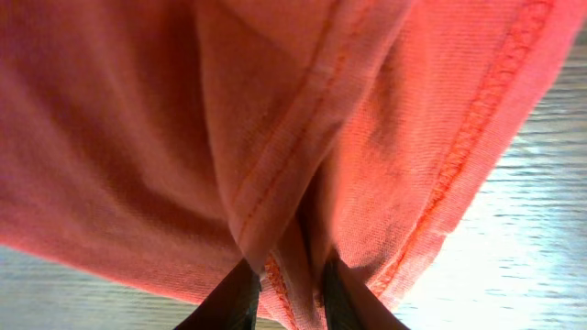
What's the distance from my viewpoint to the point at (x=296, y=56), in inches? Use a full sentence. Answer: The point at (x=296, y=56) has a depth from the camera of 2.7 inches.
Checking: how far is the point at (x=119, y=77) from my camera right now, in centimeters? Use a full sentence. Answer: The camera sees the point at (x=119, y=77) at a depth of 7.3 centimeters.
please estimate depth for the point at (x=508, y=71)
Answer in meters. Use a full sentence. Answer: Looking through the camera, the point at (x=508, y=71) is about 0.068 meters away.
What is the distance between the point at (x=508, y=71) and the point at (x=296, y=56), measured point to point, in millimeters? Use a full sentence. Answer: The segment joining the point at (x=508, y=71) and the point at (x=296, y=56) has a length of 49 millimeters.
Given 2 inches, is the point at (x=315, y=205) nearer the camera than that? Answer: No
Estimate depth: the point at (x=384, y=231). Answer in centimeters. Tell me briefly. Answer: The point at (x=384, y=231) is at a depth of 8.3 centimeters.
